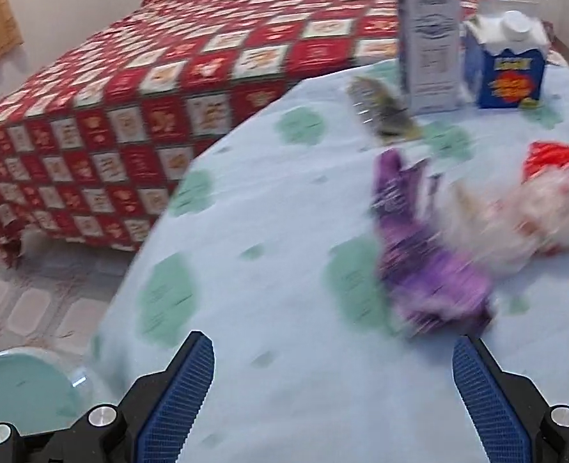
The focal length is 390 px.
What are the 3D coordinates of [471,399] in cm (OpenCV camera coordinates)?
(4.9, 4.5, 9.0)

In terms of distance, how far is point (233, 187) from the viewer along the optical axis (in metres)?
0.310

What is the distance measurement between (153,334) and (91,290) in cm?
109.7

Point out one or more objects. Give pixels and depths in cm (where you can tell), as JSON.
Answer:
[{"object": "blue carton", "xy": [508, 63], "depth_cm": 31.3}, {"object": "grey carton", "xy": [431, 47], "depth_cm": 31.6}, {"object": "crumpled clear-and-red plastic bag", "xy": [556, 201]}, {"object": "small green-yellow wrapper", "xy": [383, 111], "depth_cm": 33.7}, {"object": "purple wrapper", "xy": [415, 258], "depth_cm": 19.6}, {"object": "table", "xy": [300, 456], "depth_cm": 15.5}]

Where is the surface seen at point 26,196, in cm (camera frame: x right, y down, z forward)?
(-78.7, -10.8, 100.8)

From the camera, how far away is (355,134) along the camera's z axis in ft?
1.120

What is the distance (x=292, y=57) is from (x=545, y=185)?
46.9 cm

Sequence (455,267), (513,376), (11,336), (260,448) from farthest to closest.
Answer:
(11,336) > (455,267) > (260,448) > (513,376)

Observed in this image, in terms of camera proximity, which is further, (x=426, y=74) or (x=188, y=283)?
(x=426, y=74)

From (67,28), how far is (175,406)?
9.557 ft

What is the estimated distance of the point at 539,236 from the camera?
0.195 m

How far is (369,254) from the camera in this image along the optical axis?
243 mm

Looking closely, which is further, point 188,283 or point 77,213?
point 77,213

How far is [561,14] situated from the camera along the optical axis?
1759mm

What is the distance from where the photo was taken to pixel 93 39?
4.511 feet

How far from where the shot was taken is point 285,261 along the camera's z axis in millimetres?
246

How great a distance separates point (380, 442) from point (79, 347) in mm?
1097

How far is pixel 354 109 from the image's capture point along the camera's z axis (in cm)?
37.2
